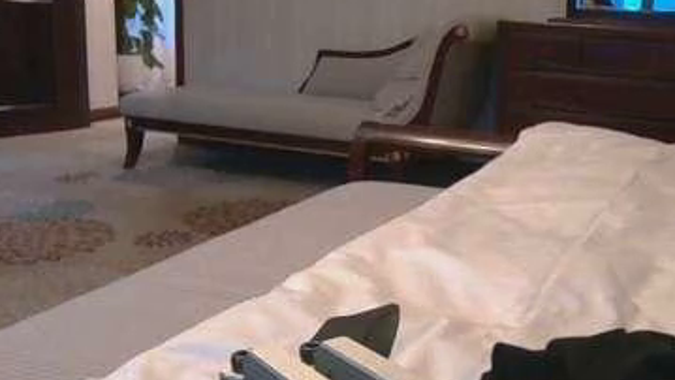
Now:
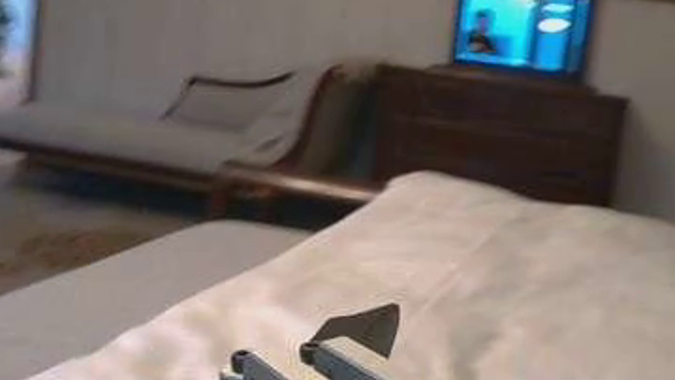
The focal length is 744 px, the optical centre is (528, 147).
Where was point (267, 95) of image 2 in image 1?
[393, 61]
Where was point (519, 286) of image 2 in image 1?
[668, 223]
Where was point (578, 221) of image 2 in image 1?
out of view
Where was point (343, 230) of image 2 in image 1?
[482, 178]
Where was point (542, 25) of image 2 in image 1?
out of view
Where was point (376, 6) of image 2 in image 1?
out of view
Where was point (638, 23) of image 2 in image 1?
out of view
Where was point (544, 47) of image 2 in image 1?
out of view
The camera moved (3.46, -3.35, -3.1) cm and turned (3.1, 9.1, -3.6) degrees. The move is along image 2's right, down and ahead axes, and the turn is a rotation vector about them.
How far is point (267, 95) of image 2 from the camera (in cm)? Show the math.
Match in image 1: (393, 61)
Lens distortion: small
Without the rotation = (393, 61) rotated by (-3.1, -9.1, 3.6) degrees = (272, 86)
Disparity in y = 86 - 95 = -9 px, too small to triangulate
Depth by eye ≈ 372.7 cm
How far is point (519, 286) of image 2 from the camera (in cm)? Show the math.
Match in image 1: (668, 223)
Lens distortion: small
Without the rotation = (668, 223) rotated by (-3.1, -9.1, 3.6) degrees = (543, 267)
Disparity in x = 543 - 519 = 24 px
Pixels from centre = 543 - 528 = 15 px
Depth = (focal length * move right - pixels from centre * move ahead) / disparity = (744 * 3.46 - 15 * (-3.1)) / 24 = (2574.24 - (-46.5)) / 24 = 2620.74 / 24 = 109.2 cm
